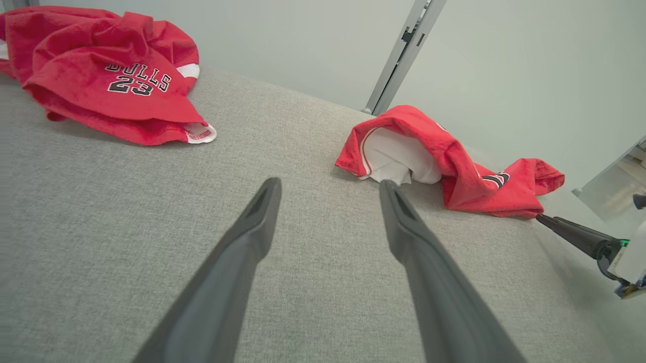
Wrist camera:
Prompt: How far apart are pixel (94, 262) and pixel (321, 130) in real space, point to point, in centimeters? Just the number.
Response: 27.1

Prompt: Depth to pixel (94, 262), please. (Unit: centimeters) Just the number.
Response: 15.2

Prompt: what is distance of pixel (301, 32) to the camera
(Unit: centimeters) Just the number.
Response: 68.5

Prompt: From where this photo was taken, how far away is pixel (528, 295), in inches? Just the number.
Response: 9.8

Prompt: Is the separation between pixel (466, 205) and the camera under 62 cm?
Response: Yes.

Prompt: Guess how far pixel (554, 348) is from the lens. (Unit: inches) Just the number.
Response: 8.6

